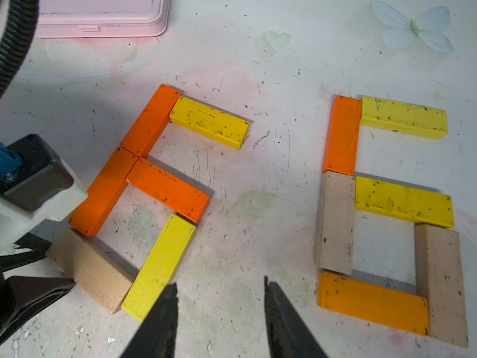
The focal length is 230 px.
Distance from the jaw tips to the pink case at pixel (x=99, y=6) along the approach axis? 31cm.
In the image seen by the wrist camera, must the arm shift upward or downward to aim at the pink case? Up.
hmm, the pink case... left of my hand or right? Left.
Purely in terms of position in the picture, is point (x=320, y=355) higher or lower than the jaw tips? Lower.
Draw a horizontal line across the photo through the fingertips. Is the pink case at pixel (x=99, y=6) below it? No.
